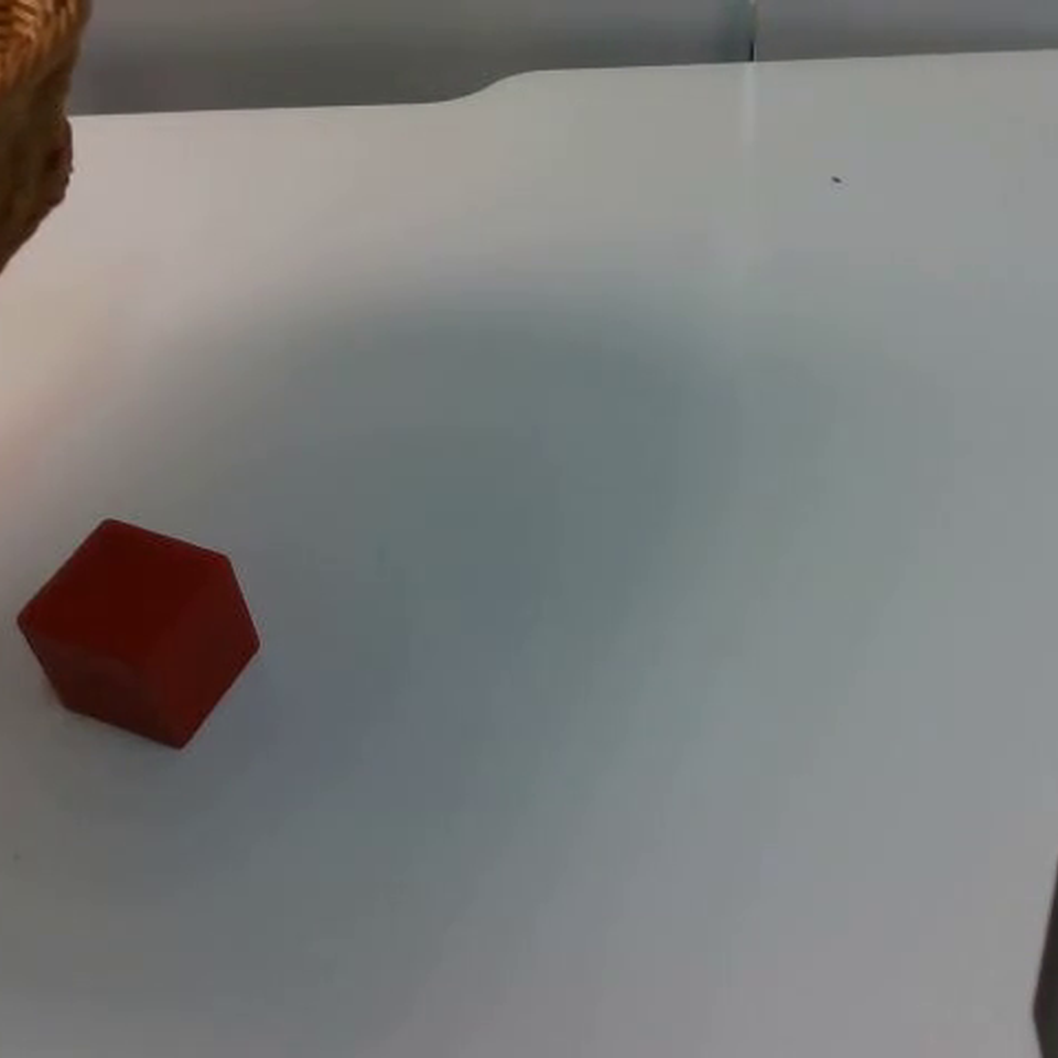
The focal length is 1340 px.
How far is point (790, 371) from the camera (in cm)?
58.4
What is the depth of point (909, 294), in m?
0.617
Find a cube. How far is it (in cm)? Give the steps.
Position in the image: (142, 629)
Endpoints: (63, 569), (225, 691)
Size in the image = √((225 - 63)² + (691 - 569)²) = 203 px
Real size ≈ 6.7 cm
Depth = focal length · real size / size in the image = 1340 · 6.7 / 203 = 44.2 cm
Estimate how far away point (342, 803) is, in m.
0.445
